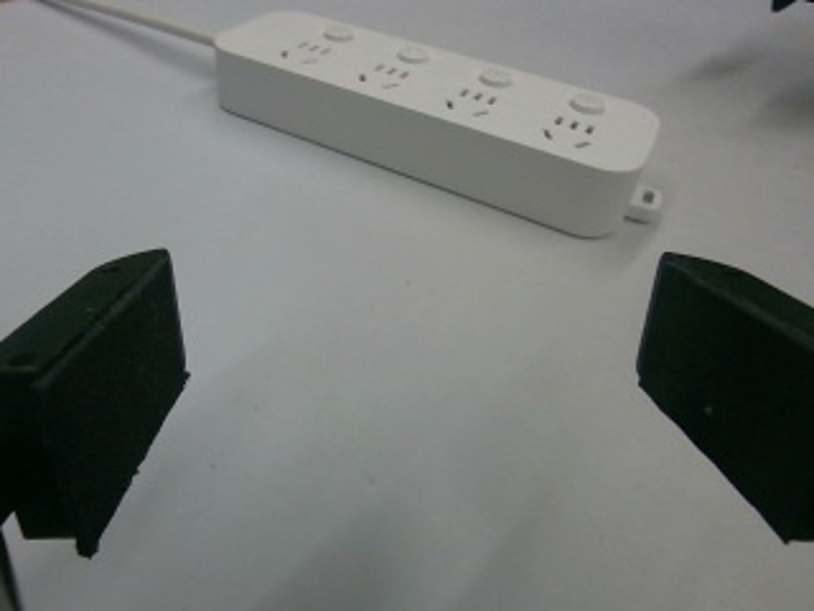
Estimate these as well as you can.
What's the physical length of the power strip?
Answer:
191 mm
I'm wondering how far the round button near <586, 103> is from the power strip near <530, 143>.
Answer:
48 mm
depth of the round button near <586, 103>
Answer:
235 mm
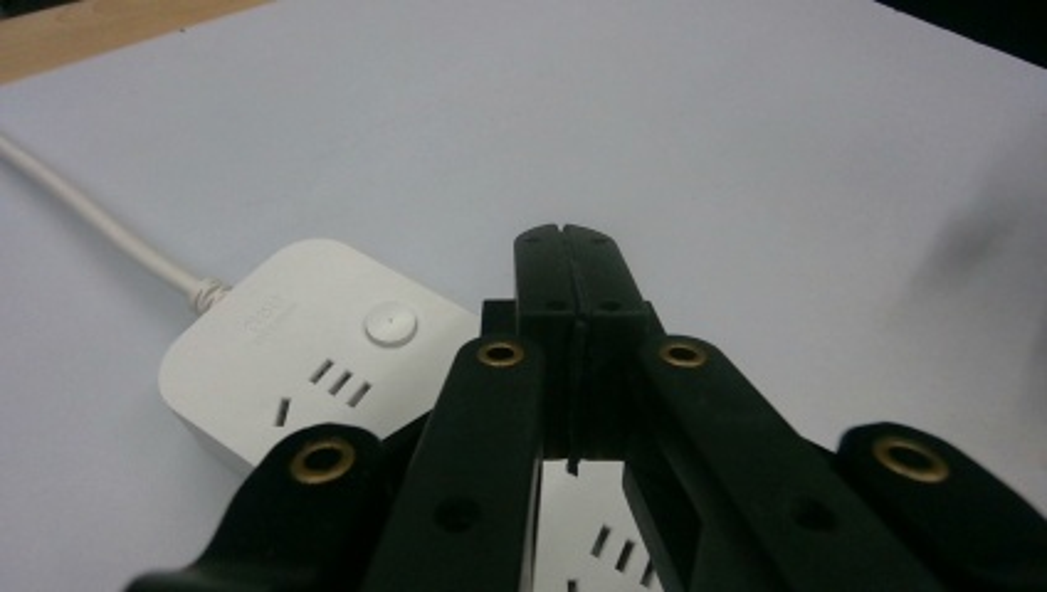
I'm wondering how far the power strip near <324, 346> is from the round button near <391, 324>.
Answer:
19 mm
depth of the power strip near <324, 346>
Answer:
149 mm
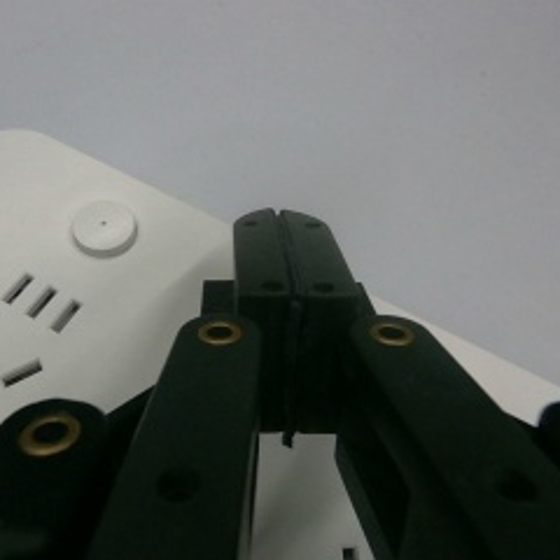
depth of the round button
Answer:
115 mm
